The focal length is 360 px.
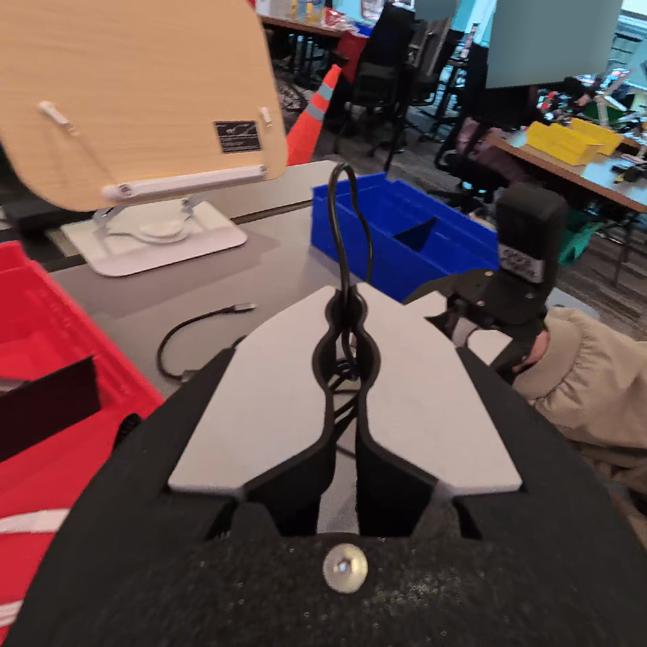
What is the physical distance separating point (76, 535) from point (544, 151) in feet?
6.91

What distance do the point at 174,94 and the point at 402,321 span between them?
47.8cm

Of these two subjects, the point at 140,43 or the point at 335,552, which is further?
the point at 140,43

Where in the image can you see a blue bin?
[405, 231]

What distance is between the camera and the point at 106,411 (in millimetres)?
357

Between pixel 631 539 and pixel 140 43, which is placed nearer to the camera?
pixel 631 539

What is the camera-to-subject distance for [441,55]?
317.7 cm

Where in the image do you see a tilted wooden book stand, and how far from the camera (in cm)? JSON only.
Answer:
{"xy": [107, 63], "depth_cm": 39.3}

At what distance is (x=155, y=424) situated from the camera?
0.255 ft

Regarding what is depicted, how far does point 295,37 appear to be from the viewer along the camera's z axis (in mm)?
4821

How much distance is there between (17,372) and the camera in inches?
14.82

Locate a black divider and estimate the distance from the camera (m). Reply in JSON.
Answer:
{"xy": [4, 413], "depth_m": 0.287}

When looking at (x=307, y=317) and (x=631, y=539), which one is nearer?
(x=631, y=539)

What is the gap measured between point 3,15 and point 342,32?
9.967 ft

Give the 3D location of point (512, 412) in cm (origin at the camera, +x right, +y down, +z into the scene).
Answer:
(4.1, 1.9, 7.4)

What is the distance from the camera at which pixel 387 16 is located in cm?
241.6

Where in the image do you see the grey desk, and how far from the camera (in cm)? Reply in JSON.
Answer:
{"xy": [283, 259], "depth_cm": 60.5}

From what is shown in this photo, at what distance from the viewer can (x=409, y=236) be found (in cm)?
62.4

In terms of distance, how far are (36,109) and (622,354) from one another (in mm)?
644

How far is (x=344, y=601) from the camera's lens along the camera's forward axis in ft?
0.15

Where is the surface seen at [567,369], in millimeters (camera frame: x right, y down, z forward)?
(271, 49, 374)

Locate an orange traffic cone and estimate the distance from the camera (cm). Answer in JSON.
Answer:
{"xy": [316, 110], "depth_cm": 206.4}
